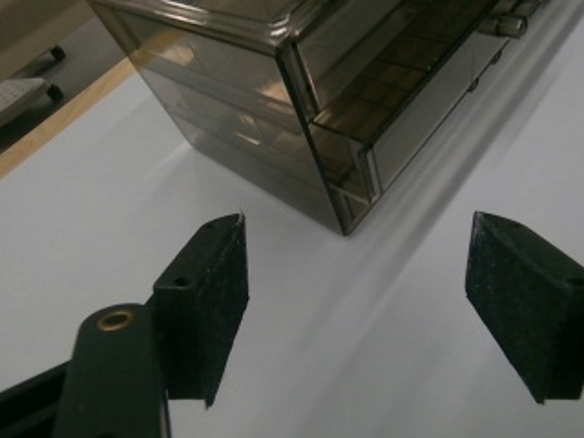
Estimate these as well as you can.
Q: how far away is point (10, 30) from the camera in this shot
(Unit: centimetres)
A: 111.2 centimetres
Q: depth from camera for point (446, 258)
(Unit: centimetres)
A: 17.4 centimetres
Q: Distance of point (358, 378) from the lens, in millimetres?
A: 157 millimetres
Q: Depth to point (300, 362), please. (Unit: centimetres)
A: 16.8 centimetres
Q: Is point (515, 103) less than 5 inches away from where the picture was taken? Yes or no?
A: no
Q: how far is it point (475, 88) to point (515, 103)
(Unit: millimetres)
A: 25 millimetres
